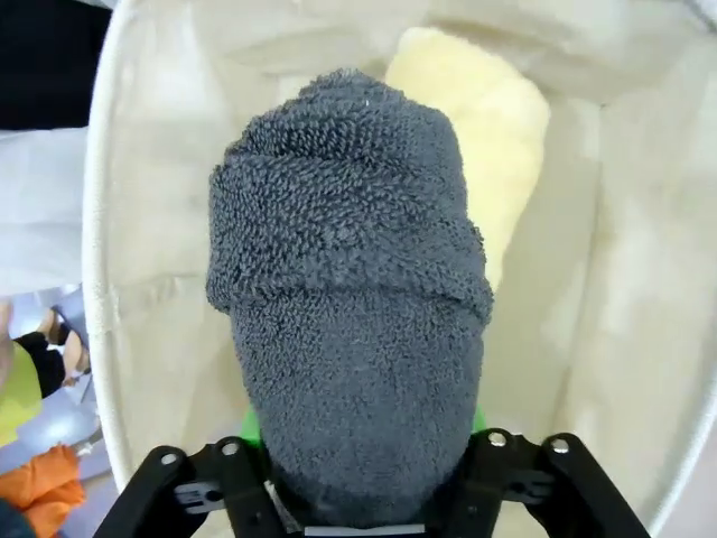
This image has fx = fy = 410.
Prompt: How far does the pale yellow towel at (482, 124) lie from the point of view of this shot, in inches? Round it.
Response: ~6 inches.

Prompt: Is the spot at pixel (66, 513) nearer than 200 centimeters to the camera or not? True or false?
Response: True.

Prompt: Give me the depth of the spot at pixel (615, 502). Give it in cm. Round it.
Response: ~7 centimeters.

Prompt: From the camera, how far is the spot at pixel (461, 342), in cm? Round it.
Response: ~9 centimeters.

